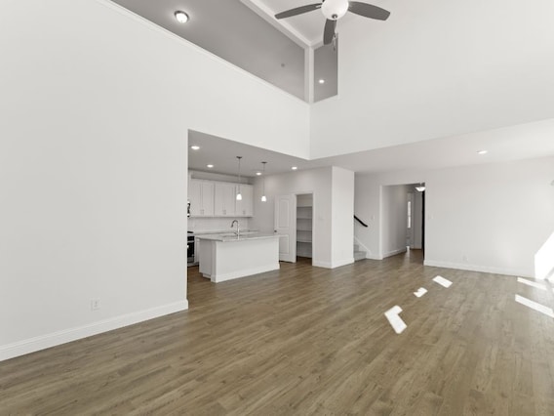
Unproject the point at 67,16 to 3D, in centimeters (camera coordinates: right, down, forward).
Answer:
(-231, -213, 317)

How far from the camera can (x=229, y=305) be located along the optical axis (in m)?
4.24

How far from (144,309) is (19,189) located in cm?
191

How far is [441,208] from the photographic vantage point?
7.09 meters

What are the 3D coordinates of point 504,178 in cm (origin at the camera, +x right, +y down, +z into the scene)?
(525, -69, 613)

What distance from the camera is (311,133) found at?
6217 mm

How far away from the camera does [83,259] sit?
3.21m

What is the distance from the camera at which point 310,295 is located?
185 inches

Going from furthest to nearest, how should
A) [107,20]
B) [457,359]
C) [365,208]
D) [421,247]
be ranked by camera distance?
1. [421,247]
2. [365,208]
3. [107,20]
4. [457,359]

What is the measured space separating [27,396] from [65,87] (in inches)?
116

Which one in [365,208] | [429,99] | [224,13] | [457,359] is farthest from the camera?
[365,208]

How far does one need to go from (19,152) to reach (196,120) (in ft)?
6.82

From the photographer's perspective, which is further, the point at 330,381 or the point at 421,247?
the point at 421,247

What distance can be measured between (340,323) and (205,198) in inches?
225

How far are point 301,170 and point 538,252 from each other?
5.75 metres

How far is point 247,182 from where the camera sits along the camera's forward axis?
9.48 m

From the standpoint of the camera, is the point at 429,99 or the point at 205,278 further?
the point at 205,278

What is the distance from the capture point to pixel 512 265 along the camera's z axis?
6024 mm

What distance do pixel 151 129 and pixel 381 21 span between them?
465cm

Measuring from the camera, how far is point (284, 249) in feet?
27.3

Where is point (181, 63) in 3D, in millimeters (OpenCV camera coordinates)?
(-1378, -2098, 4084)

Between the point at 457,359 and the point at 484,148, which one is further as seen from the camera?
the point at 484,148

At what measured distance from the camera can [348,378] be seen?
2.29 metres
